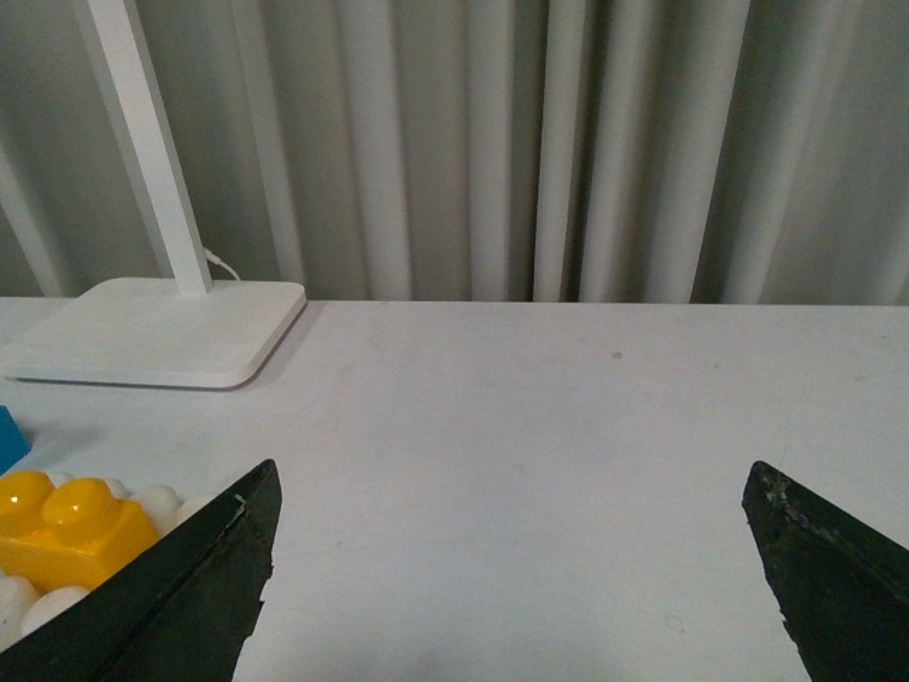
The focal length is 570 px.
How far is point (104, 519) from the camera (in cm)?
23.5
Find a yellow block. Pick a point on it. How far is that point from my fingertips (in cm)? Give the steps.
Where the fingertips would meet: at (499, 474), depth ≈ 10.0 cm
Yellow block: at (71, 533), depth ≈ 22.7 cm
Ahead = object depth - fingertip depth = 22.7 - 10.0 = 12.7 cm
Right of the fingertips ≈ -16.3 cm
Down from the fingertips ≈ 5.3 cm
Distance = √(ahead² + right² + down²) = √(12.7² + (-16.3)² + 5.3²) = 21.3 cm
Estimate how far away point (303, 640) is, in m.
0.253
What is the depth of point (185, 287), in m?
0.528
